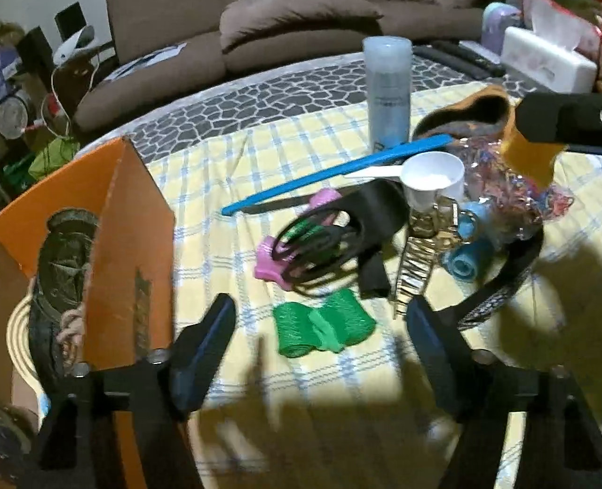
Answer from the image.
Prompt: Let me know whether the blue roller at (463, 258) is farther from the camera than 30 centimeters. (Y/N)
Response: N.

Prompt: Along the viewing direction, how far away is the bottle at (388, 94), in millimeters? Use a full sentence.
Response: Measured from the camera, the bottle at (388, 94) is 177 millimeters away.

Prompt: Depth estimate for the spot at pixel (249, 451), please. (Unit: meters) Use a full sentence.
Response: The distance from the camera to the spot at pixel (249, 451) is 0.127 meters.

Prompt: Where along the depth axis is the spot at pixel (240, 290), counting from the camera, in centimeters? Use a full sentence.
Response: The spot at pixel (240, 290) appears at a camera distance of 19.2 centimeters.

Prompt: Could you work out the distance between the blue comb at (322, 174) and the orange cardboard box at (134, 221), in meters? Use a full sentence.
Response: As the crow flies, the blue comb at (322, 174) to the orange cardboard box at (134, 221) is 0.141 meters.

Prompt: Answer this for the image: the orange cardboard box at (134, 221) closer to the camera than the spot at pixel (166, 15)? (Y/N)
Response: Y.

